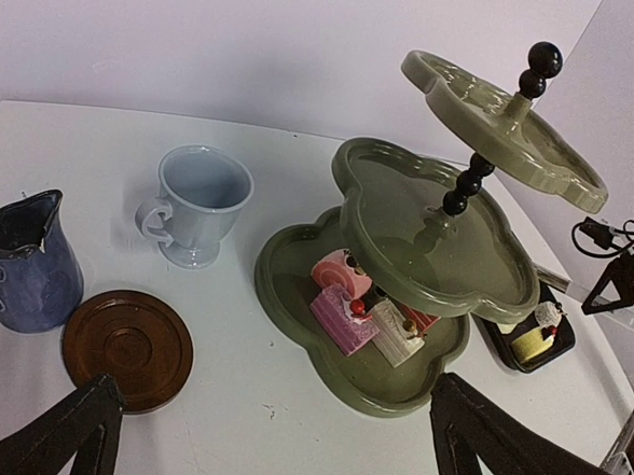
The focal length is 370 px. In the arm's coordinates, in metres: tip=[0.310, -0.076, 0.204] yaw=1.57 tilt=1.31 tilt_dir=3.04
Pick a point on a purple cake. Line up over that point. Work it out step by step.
Purple cake: pixel (349, 330)
Spot straight below the gripper: (183, 473)
Error right in the picture ≈ 0.134 m
Error up in the picture ≈ 0.139 m
Picture right, in the arm's axes = (cos(yaw), sin(yaw)) = (cos(1.57), sin(1.57)) = (0.001, 1.000)
Picture up, in the arm's axes = (-sin(yaw), cos(yaw)) = (-1.000, 0.001)
Move = error right × picture right + error up × picture up = 0.134 × (0.001, 1.000) + 0.139 × (-1.000, 0.001) = (-0.139, 0.134) m
Target = tip + move = (0.310, -0.076) + (-0.139, 0.134) = (0.171, 0.058) m
Distance to move = √((-0.139)² + 0.134²) = 0.193 m
Lined up before moving (within 0.02 m)? 0.193 ≥ 0.02, so no
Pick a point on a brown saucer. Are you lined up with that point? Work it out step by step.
Brown saucer: pixel (122, 334)
Spot straight below the gripper: (183, 473)
Error right in the picture ≈ -0.067 m
Error up in the picture ≈ 0.105 m
Picture right, in the arm's axes = (cos(yaw), sin(yaw)) = (cos(1.57), sin(1.57)) = (0.001, 1.000)
Picture up, in the arm's axes = (-sin(yaw), cos(yaw)) = (-1.000, 0.001)
Move = error right × picture right + error up × picture up = -0.067 × (0.001, 1.000) + 0.105 × (-1.000, 0.001) = (-0.105, -0.067) m
Target = tip + move = (0.310, -0.076) + (-0.105, -0.067) = (0.205, -0.143) m
Distance to move = √((-0.105)² + (-0.067)²) = 0.125 m
Lined up (within 0.02 m)? 0.125 ≥ 0.02, so no
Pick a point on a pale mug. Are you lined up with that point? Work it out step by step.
Pale mug: pixel (206, 186)
Spot straight below the gripper: (183, 473)
Error right in the picture ≈ -0.025 m (measured parallel to the ground, though from here the point appears right of the landing spot)
Error up in the picture ≈ 0.249 m
Picture right, in the arm's axes = (cos(yaw), sin(yaw)) = (cos(1.57), sin(1.57)) = (0.001, 1.000)
Picture up, in the arm's axes = (-sin(yaw), cos(yaw)) = (-1.000, 0.001)
Move = error right × picture right + error up × picture up = -0.025 × (0.001, 1.000) + 0.249 × (-1.000, 0.001) = (-0.249, -0.025) m
Target = tip + move = (0.310, -0.076) + (-0.249, -0.025) = (0.061, -0.101) m
Distance to move = √((-0.249)² + (-0.025)²) = 0.250 m
Lined up (within 0.02 m)? 0.250 ≥ 0.02, so no
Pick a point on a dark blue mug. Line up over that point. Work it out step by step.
Dark blue mug: pixel (28, 270)
Spot straight below the gripper: (183, 473)
Error right in the picture ≈ -0.142 m
Error up in the picture ≈ 0.101 m
Picture right, in the arm's axes = (cos(yaw), sin(yaw)) = (cos(1.57), sin(1.57)) = (0.001, 1.000)
Picture up, in the arm's axes = (-sin(yaw), cos(yaw)) = (-1.000, 0.001)
Move = error right × picture right + error up × picture up = -0.142 × (0.001, 1.000) + 0.101 × (-1.000, 0.001) = (-0.101, -0.142) m
Target = tip + move = (0.310, -0.076) + (-0.101, -0.142) = (0.209, -0.218) m
Distance to move = √((-0.101)² + (-0.142)²) = 0.174 m
Lined up before moving (within 0.02 m)? 0.174 ≥ 0.02, so no
